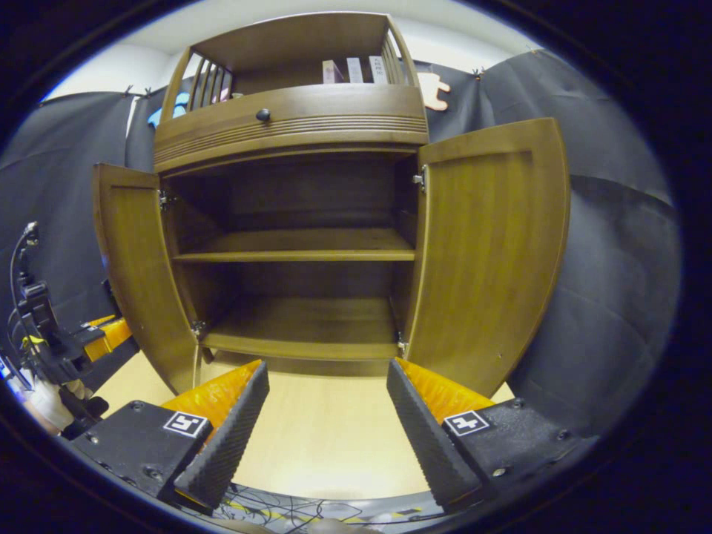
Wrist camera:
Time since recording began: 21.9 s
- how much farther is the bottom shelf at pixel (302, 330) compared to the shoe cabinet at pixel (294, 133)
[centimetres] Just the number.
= 31.2
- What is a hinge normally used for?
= Letting a door swing open and shut
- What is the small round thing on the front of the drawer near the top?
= It is a dark knob.
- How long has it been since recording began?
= 21.9 seconds
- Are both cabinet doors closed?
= No, both cabinet doors are open.
